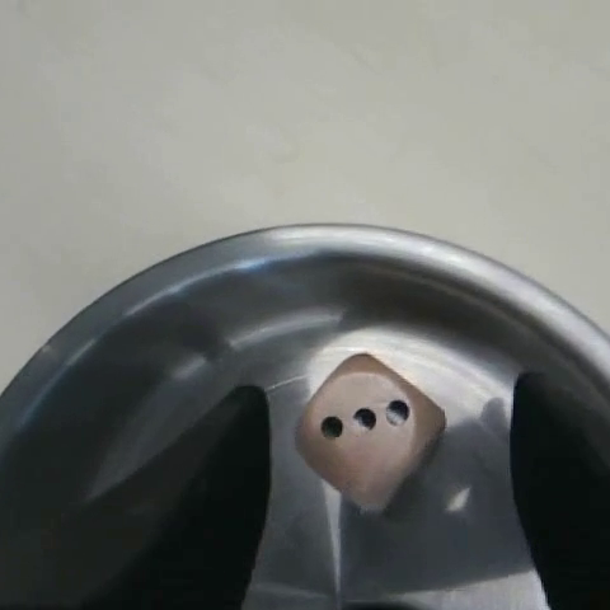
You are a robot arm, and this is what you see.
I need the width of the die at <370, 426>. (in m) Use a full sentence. Measured across, the die at <370, 426> comes to 0.030 m.
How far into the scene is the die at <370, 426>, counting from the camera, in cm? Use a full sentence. The camera sees the die at <370, 426> at a depth of 15.5 cm.
